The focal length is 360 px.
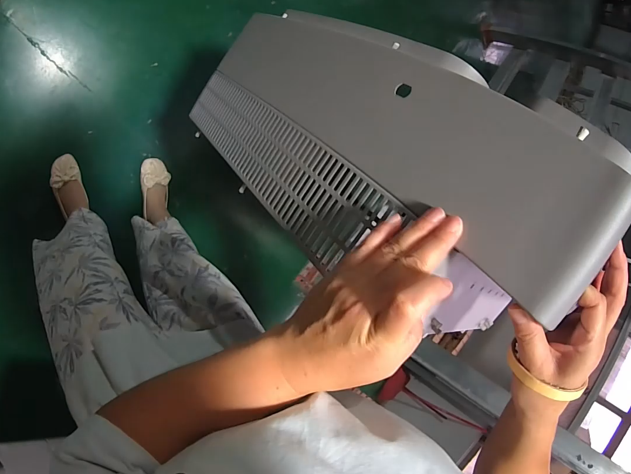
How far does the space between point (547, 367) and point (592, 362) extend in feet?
0.120

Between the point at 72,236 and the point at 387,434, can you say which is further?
the point at 72,236

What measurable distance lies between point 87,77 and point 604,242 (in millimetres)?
1107

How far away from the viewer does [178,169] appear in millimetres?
1121

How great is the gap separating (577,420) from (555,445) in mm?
790

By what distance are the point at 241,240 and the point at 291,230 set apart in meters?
1.086

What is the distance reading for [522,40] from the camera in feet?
5.898

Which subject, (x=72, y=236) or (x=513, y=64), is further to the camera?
(x=513, y=64)

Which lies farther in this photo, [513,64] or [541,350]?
[513,64]

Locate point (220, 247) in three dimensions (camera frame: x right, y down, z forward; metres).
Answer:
(-0.361, 0.037, 1.338)

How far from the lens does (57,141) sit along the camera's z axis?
78.8 centimetres

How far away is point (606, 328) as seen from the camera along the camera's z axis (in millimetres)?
197

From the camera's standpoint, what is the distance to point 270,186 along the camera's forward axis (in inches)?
14.84

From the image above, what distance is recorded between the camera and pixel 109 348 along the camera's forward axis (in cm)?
37.6

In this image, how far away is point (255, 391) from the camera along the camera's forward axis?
9.30 inches

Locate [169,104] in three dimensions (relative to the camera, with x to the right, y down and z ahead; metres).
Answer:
(-0.453, -0.415, 1.003)

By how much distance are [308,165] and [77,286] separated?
1.443 feet

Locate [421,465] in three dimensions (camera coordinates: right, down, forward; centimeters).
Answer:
(7.1, 15.4, 20.2)

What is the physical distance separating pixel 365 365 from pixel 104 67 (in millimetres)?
1028

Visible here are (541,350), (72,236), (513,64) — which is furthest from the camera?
(513,64)

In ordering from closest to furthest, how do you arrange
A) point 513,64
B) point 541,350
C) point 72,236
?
point 541,350 < point 72,236 < point 513,64

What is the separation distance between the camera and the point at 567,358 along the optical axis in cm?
20.1

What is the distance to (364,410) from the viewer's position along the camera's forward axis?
0.255 metres
